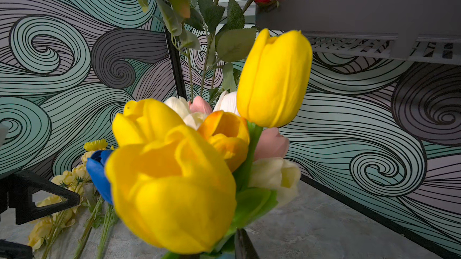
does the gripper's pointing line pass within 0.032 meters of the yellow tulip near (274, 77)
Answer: No
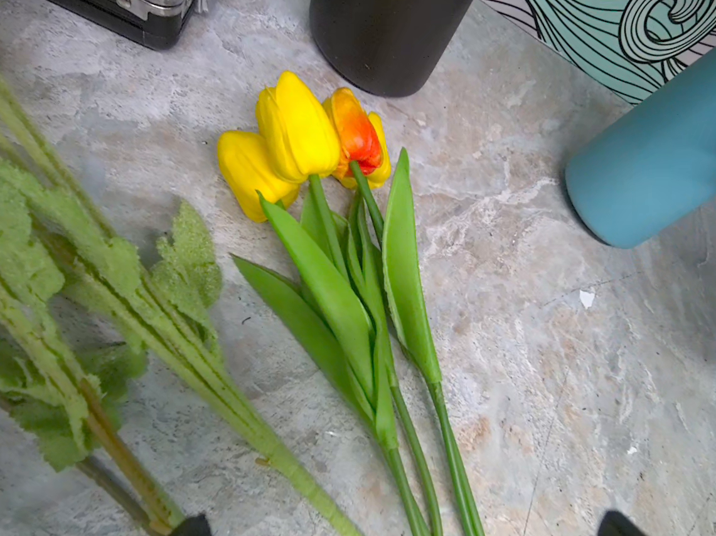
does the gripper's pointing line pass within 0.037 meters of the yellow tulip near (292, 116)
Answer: No
